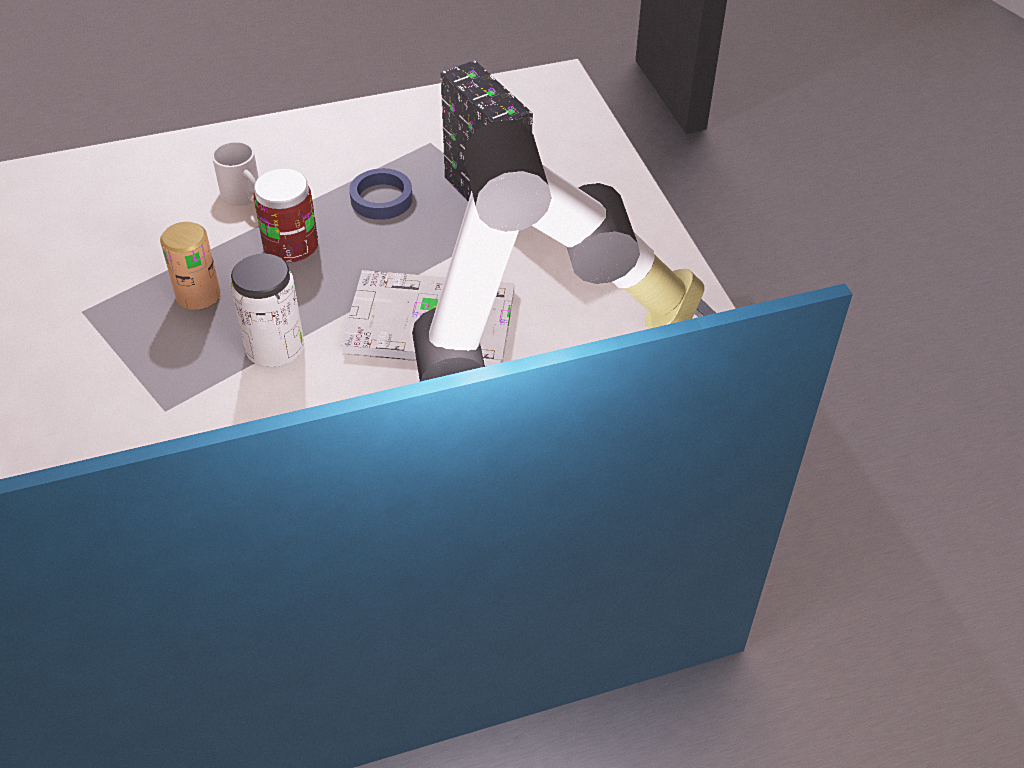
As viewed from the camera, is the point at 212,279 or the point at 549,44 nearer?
the point at 212,279

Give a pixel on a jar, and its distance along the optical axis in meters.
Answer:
(267, 310), 1.624 meters

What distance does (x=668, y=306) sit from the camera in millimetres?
1475

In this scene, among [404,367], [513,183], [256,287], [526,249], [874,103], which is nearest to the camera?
[513,183]

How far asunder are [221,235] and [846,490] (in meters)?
1.29

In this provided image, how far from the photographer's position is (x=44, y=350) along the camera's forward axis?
1.73 meters

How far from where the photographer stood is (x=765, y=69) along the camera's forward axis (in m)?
3.33

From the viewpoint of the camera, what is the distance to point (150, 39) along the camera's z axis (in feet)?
11.18

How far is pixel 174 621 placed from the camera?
5.021 feet

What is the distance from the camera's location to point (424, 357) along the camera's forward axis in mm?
1448

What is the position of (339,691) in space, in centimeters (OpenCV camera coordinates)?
(-25.6, 45.7, 179.0)

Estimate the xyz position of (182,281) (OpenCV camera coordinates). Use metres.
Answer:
(-0.476, -0.148, 1.740)

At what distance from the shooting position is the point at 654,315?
4.907ft

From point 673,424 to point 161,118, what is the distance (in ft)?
6.88

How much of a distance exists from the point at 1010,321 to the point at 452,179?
4.652ft

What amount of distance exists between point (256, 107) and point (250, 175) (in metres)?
1.39

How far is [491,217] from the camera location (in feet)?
4.18
